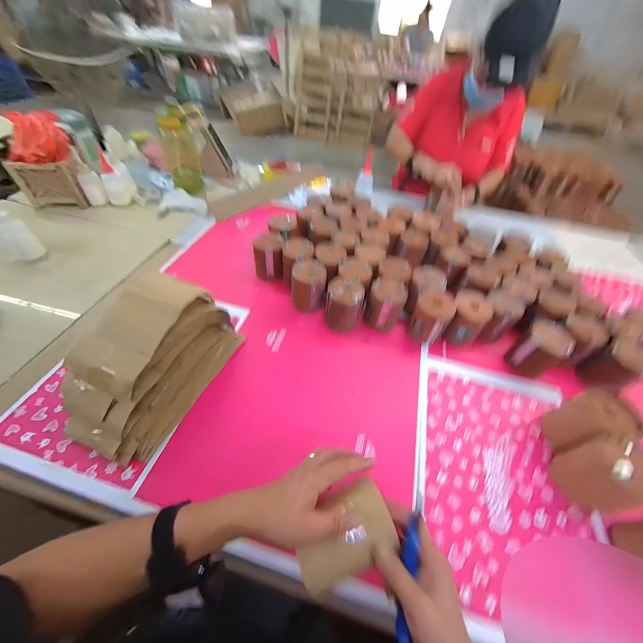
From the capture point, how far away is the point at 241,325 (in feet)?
2.119

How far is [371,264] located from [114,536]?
0.618 m

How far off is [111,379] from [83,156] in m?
0.973

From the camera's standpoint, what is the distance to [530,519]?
16.94 inches

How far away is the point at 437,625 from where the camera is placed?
0.867 ft

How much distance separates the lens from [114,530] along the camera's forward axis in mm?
287

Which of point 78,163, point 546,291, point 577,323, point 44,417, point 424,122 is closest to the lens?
point 44,417

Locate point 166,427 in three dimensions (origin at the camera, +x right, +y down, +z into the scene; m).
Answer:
(-0.264, 0.180, 0.476)

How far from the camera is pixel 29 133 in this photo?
75.8 centimetres

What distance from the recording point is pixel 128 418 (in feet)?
1.411

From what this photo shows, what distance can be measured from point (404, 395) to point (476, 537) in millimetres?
291

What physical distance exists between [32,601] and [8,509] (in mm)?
578

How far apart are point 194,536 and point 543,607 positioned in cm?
61.0

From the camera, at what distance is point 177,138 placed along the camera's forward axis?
876 mm

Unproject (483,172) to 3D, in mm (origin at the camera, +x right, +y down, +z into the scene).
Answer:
(602, -556, 1038)

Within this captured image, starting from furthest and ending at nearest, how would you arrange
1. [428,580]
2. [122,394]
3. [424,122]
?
[424,122] → [122,394] → [428,580]

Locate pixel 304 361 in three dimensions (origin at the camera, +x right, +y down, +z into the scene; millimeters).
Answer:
(-41, 98, 678)

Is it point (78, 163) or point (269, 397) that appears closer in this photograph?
point (269, 397)

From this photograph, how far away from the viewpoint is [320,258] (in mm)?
667

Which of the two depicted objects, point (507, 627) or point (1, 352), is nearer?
point (507, 627)

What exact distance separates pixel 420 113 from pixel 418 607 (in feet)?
4.170

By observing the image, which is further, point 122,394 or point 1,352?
point 1,352

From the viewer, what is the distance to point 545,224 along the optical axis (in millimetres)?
1078
